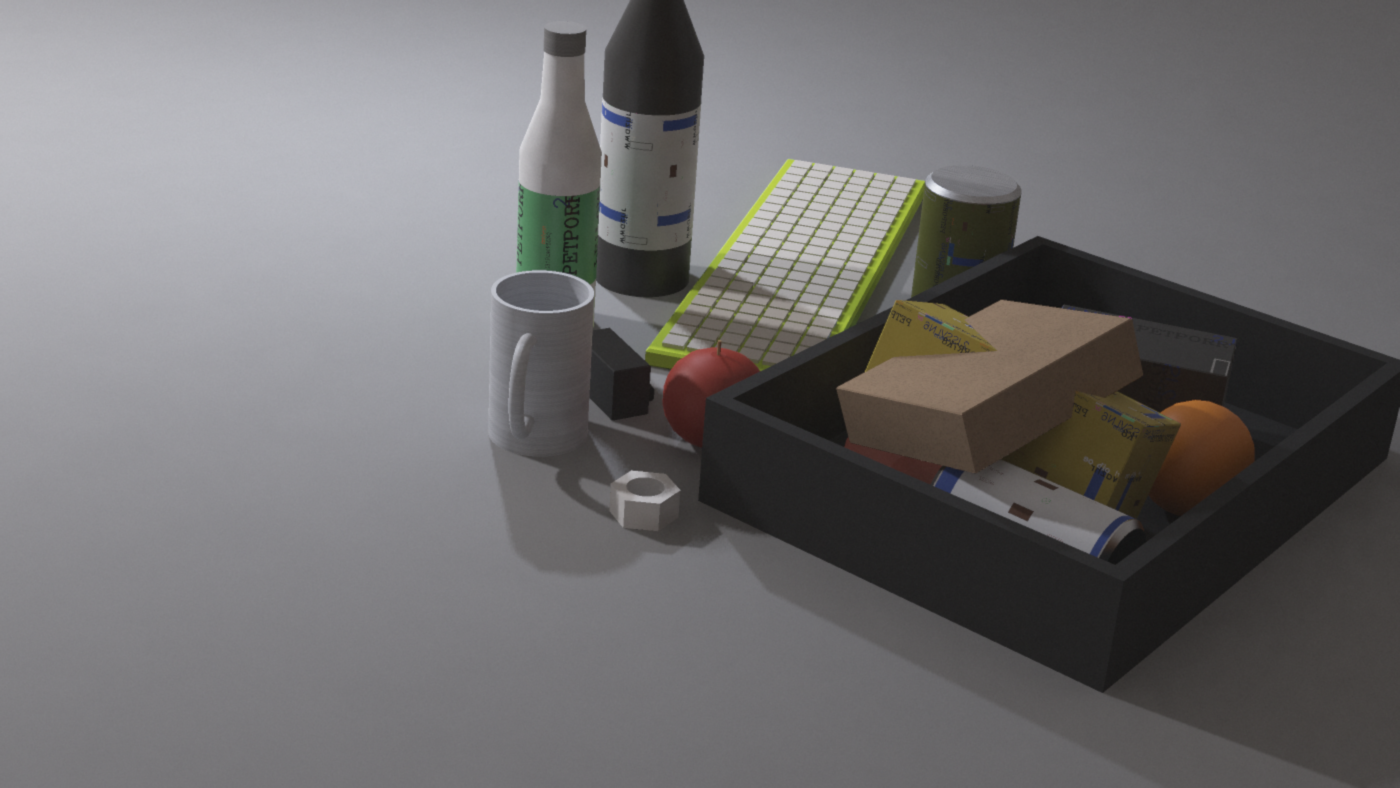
If you measured from the camera, would the nut at (644, 500) or the can at (963, 222) be closer? Reply in plain English.
Of the nut at (644, 500) and the can at (963, 222), the camera is closer to the nut.
How far would I have to move to get from the box at (992, 386) to the can at (963, 222) in a straight line? Reply in plain English.
Taking depth into account, the box at (992, 386) and the can at (963, 222) are 0.35 m apart.
Relative to the camera, is the spot at (966, 122) farther off than the box at (992, 386)? Yes or no?
Yes.
What's the depth to the spot at (1113, 399)? Reply in plain English.
The range from the camera to the spot at (1113, 399) is 1.27 m.
what depth is the spot at (487, 17) at
Reply in plain English.
The spot at (487, 17) sits 2.24 m from the camera.
Judge whether the spot at (461, 82) lies more than 1 m away from the camera. Yes or no?
Yes.
From where this photo was taken, how far away is the spot at (326, 312)? Reply in plain English.
Along the camera's viewing axis, the spot at (326, 312) is 1.54 m out.
closer one? the spot at (1176, 291) / the spot at (1018, 60)
Reply in plain English.
Of the two, the spot at (1176, 291) and the spot at (1018, 60), the one nearest the camera is the spot at (1176, 291).
